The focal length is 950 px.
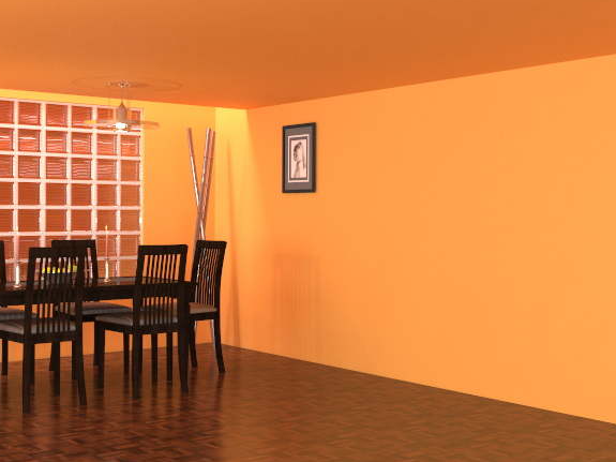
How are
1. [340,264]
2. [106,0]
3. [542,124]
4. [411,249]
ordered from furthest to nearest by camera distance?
[340,264] > [411,249] > [542,124] > [106,0]

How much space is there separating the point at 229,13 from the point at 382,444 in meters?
1.87

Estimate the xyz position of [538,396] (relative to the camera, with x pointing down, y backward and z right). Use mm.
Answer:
(825, -4718, 1152)

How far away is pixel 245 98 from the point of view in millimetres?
6154

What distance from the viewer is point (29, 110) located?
6.37m

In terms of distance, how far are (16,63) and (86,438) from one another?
193 cm

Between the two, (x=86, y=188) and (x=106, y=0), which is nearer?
(x=106, y=0)

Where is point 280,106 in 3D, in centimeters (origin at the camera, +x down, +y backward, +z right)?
(-85, -651, -19)

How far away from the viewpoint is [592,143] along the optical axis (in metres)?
4.43

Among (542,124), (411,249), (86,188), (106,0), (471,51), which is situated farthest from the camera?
(86,188)

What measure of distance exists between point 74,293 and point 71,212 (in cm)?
158

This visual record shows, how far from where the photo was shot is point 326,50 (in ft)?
14.2

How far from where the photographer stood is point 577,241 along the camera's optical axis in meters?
4.51

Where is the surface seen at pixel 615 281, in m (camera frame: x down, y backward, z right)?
(0.23, -4.34, 1.42)

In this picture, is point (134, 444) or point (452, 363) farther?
point (452, 363)

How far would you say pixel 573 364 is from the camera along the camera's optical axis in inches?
179

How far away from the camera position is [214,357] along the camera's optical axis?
21.2ft

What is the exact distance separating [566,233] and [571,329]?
467mm

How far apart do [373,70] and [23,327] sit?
218 cm

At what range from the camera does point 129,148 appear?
6797 millimetres

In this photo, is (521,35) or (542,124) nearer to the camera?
(521,35)

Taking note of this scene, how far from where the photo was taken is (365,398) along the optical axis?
500 centimetres

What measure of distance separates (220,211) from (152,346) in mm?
1823
